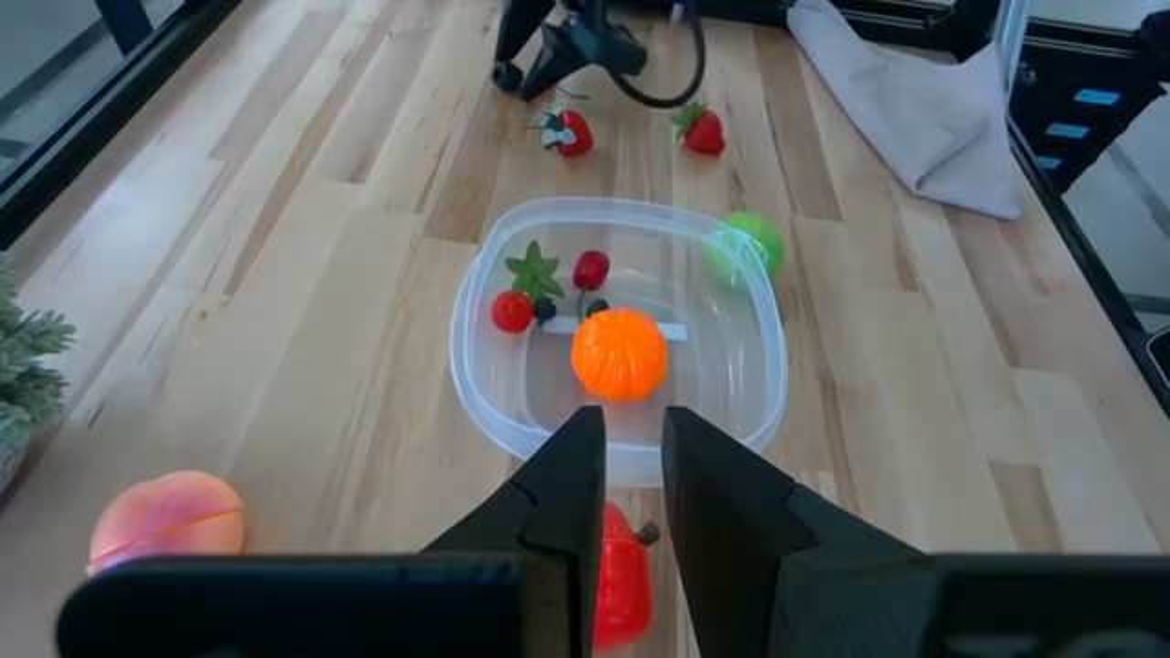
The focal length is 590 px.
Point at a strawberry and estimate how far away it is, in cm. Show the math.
Location: (701, 127)
Edges: (681, 110), (721, 150)
Apparent span = √((721 - 681)² + (150 - 110)²) = 57 px
True span ≈ 4.6 cm
Depth = focal length × true span / apparent span = 590 × 4.6 / 57 = 47.6 cm
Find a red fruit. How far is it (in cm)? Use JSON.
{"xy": [514, 313], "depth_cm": 34.3}
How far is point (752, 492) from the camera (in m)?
0.072
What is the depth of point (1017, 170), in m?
0.504
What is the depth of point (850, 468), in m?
0.321
